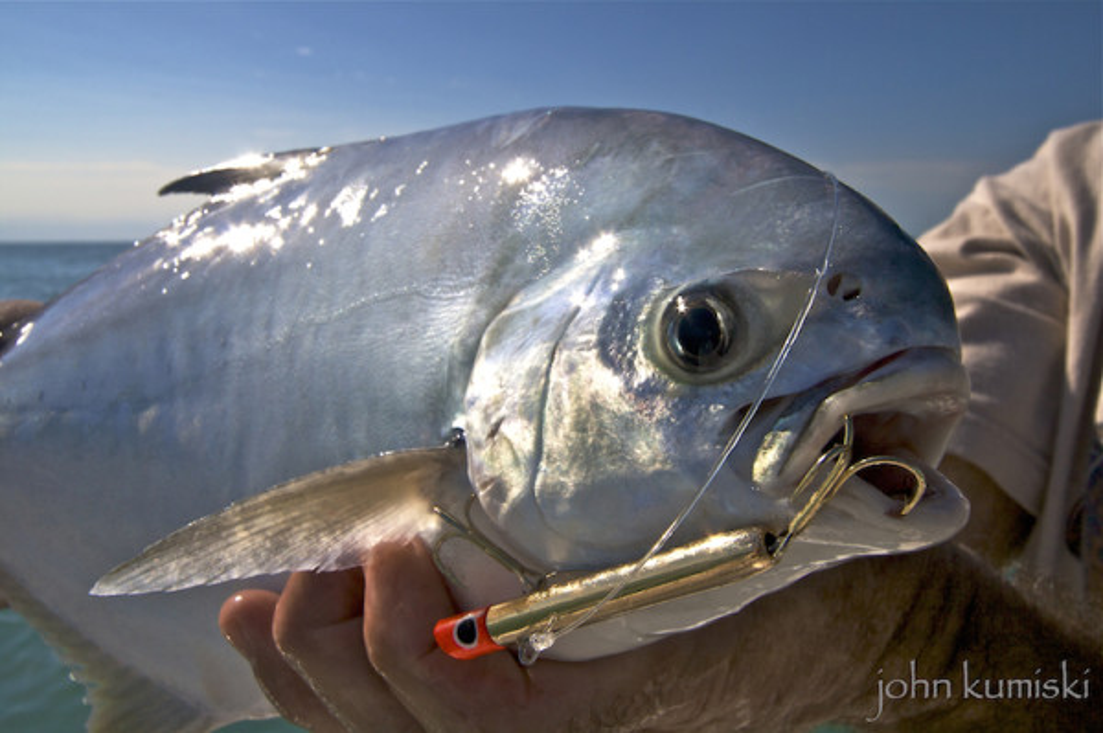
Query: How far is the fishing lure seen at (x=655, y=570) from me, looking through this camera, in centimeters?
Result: Its depth is about 25.5 cm.
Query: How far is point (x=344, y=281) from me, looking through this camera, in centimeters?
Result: Its depth is about 33.4 cm.
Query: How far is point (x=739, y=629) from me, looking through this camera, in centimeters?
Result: Its depth is about 36.0 cm.
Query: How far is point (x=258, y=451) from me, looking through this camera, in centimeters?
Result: Its depth is about 33.8 cm.
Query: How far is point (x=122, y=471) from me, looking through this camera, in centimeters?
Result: Its depth is about 37.0 cm.
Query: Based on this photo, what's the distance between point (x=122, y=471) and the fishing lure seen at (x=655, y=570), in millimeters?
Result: They're about 194 mm apart.
